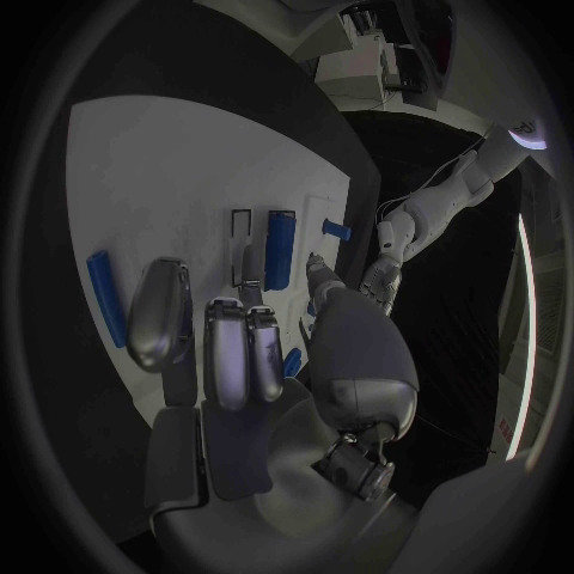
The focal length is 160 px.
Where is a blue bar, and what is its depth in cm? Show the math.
Pixel: (279, 248)
Edges: (266, 249), (292, 252)
Apparent span = √((292 - 266)² + (252 - 249)²) = 26 px
Actual span ≈ 2.6 cm
Distance = focal length · actual span / apparent span = 160 · 2.6 / 26 = 16.0 cm
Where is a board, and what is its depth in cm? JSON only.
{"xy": [179, 168], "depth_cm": 8.5}
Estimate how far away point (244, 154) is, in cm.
11.9
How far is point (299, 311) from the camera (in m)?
0.275
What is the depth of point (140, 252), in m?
0.081
